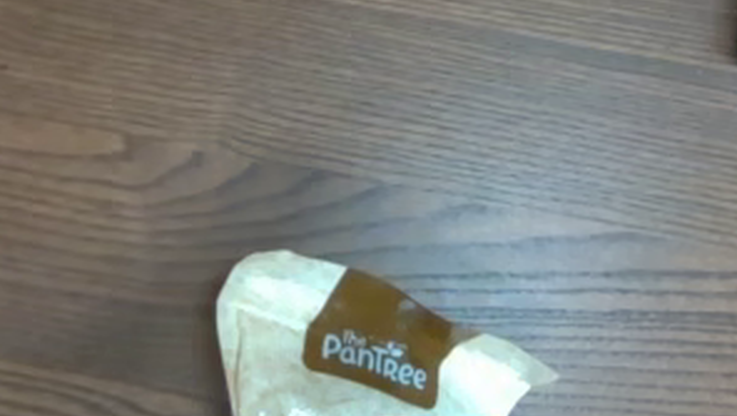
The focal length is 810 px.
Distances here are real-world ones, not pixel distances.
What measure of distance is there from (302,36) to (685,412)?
276mm

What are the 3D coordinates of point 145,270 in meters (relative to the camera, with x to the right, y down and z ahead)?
(-0.113, 0.032, 0.407)

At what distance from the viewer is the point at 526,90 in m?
0.428

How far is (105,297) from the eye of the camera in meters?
0.405

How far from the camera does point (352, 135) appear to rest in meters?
0.421

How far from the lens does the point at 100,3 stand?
1.395ft

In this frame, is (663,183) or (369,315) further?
(663,183)

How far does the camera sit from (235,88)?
42.2 centimetres

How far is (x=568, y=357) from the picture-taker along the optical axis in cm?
41.0

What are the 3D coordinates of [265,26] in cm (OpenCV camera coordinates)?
(-5.4, -9.4, 42.7)

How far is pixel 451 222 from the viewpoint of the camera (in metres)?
0.417

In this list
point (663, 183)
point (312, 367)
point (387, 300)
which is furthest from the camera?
point (663, 183)

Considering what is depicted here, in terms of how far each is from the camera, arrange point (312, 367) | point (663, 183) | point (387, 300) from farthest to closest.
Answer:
point (663, 183), point (387, 300), point (312, 367)

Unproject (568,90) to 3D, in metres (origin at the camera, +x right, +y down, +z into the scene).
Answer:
(0.104, -0.060, 0.429)

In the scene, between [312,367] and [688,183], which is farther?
[688,183]

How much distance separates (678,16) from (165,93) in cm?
27.2

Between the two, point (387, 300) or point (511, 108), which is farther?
point (511, 108)

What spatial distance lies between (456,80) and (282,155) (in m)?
0.098

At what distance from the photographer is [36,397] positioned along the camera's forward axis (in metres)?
0.397

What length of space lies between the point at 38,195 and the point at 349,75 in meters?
0.171

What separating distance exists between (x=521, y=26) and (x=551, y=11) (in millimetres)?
18

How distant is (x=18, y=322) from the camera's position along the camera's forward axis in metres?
0.401

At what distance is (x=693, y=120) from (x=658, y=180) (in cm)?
3.7
